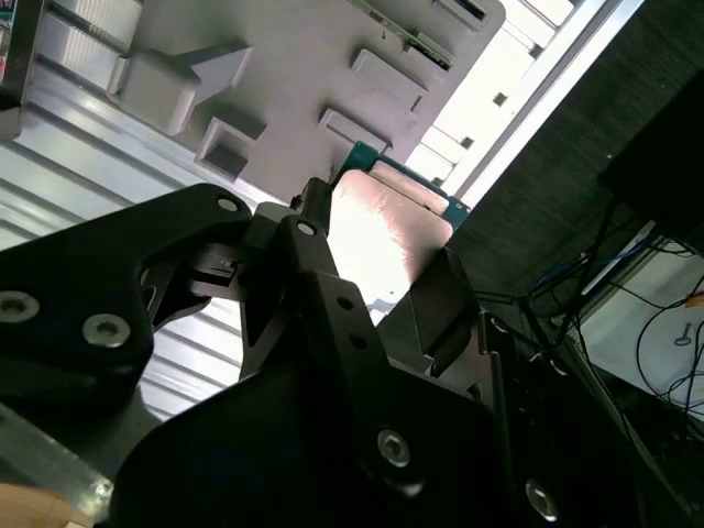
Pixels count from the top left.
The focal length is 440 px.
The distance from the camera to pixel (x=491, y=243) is 131.7 cm.
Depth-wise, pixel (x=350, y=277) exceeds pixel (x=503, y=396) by 6.8 cm.
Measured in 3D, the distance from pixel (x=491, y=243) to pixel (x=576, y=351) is 38.1 cm.
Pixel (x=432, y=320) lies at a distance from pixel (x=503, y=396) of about 5.4 cm.
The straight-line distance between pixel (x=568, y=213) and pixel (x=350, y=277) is 128.8 cm.
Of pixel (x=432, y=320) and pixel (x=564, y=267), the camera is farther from pixel (x=564, y=267).
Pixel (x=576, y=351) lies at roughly 114.4 cm from the camera.
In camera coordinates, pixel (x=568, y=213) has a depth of 126.7 cm.
